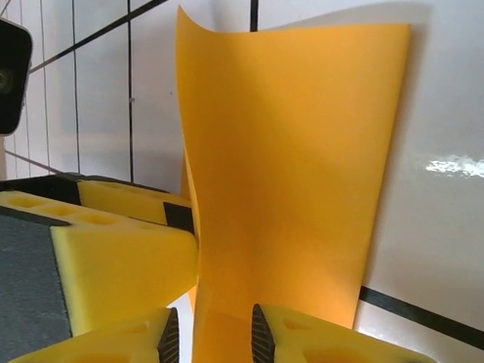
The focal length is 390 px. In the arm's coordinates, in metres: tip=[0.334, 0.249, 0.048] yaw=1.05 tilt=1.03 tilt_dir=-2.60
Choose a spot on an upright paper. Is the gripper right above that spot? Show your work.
Upright paper: pixel (286, 161)
Spot straight below the gripper: (314, 297)
Gap right in the image ≈ -0.008 m
Gap up in the image ≈ 0.040 m
Image right, in the arm's axes = (cos(yaw), sin(yaw)) = (cos(1.05), sin(1.05)) = (0.498, 0.867)
Image up, in the arm's axes = (-sin(yaw), cos(yaw)) = (-0.867, 0.498)
Move = gap right × image right + gap up × image up = -0.008 × (0.498, 0.867) + 0.040 × (-0.867, 0.498) = (-0.039, 0.013) m
New position = tip + move = (0.334, 0.249) + (-0.039, 0.013) = (0.295, 0.262) m
Distance to move = √((-0.039)² + 0.013²) = 0.041 m
Lined up (within 0.02 m)? 0.041 ≥ 0.02, so no
